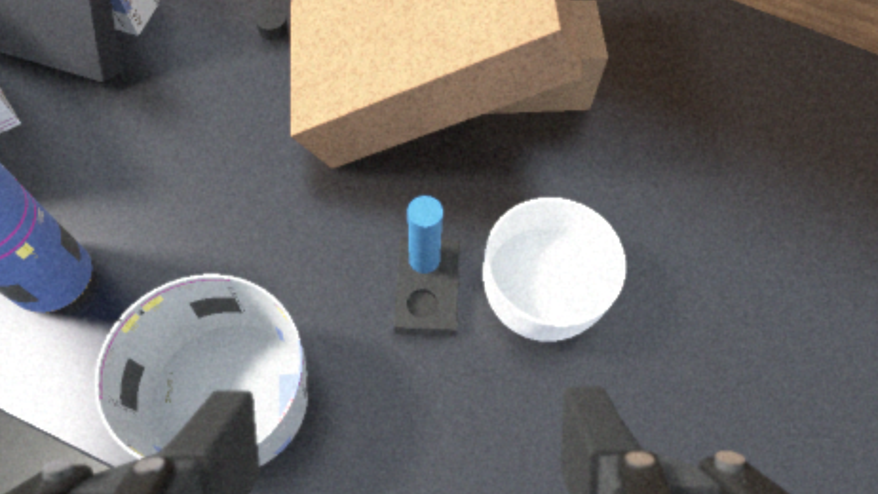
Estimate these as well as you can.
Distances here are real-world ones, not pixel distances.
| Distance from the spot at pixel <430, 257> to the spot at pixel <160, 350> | 174mm |
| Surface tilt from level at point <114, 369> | 87° |
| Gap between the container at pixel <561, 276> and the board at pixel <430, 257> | 17mm |
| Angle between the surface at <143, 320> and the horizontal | 87° |
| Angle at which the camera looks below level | 64° |
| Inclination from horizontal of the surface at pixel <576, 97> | 90° |
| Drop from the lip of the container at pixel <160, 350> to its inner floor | 64mm |
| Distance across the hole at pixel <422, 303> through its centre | 20mm |
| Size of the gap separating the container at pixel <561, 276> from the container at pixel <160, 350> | 118mm |
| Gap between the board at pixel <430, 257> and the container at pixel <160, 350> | 60mm |
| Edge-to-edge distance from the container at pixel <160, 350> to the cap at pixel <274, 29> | 231mm |
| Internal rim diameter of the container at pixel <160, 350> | 104mm |
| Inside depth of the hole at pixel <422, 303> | 5mm |
